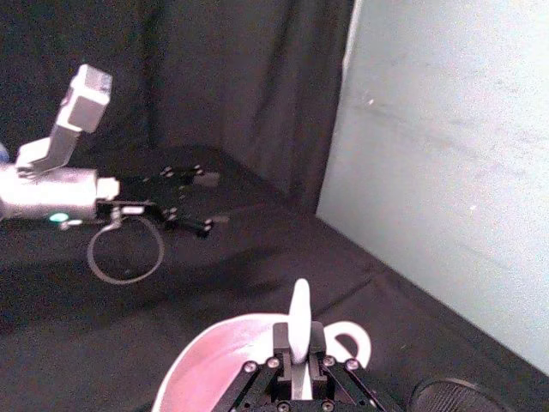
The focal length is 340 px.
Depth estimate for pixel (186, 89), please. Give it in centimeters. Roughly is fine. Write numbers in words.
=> Eighty-three centimetres
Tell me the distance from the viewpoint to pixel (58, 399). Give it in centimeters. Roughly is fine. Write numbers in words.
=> Thirty-one centimetres
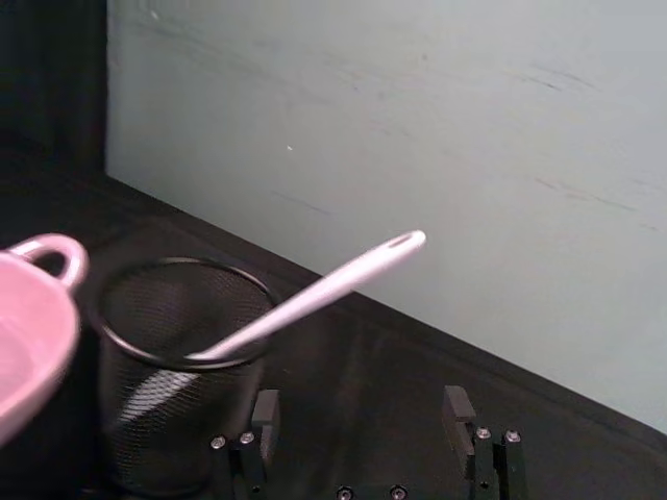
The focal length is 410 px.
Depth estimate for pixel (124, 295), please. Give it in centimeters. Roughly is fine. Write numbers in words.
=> Twenty-one centimetres
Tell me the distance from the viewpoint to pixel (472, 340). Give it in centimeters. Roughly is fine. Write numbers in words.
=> Seventy-seven centimetres
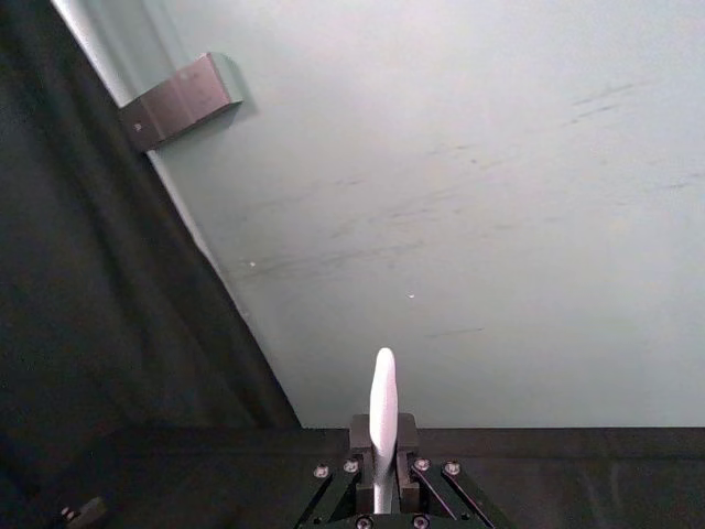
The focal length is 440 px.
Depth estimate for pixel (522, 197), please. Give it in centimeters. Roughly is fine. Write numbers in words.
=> Sixty-seven centimetres
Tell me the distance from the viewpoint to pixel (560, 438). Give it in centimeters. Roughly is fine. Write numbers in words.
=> Forty-five centimetres
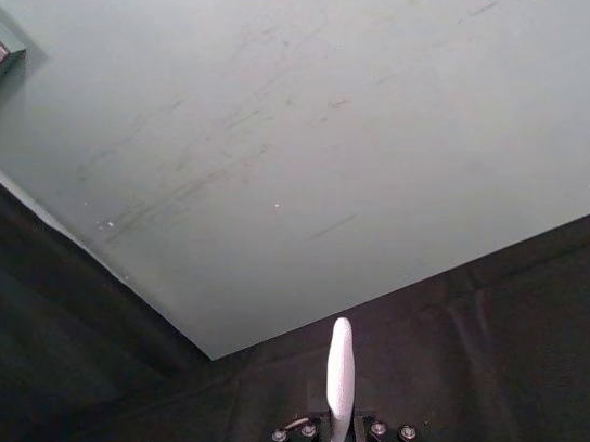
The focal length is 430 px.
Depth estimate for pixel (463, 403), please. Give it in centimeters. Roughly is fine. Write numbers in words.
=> Thirty-one centimetres
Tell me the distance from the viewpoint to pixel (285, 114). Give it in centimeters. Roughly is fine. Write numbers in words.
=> Sixty-nine centimetres
